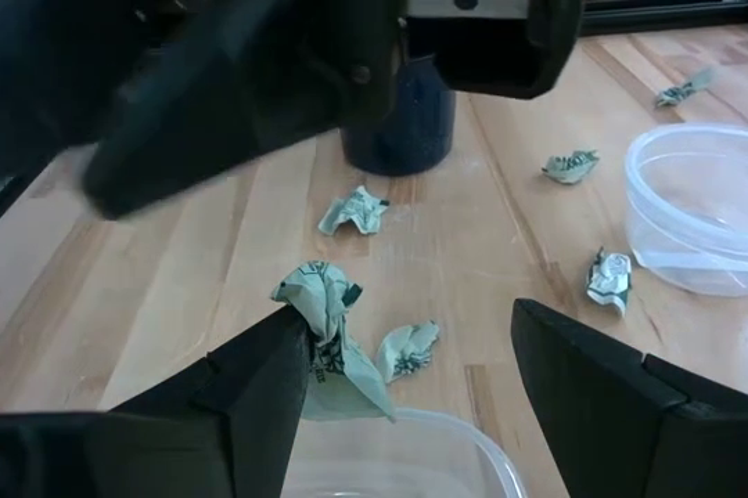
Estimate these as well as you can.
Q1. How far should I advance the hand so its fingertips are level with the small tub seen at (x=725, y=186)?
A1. Roughly 18.5 centimeters.

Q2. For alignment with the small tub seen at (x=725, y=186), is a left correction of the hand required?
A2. no

